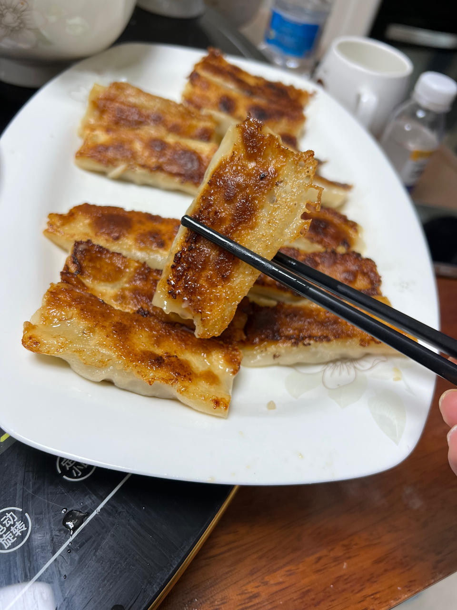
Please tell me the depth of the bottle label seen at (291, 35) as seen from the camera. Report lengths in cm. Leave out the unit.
76
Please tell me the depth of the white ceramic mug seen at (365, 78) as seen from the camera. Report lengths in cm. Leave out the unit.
65
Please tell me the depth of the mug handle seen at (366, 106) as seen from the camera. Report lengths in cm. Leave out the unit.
66
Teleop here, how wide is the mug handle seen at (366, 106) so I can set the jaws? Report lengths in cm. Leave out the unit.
2
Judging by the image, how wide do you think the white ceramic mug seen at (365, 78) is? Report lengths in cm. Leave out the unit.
8
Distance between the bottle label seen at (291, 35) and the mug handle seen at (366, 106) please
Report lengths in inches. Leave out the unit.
7
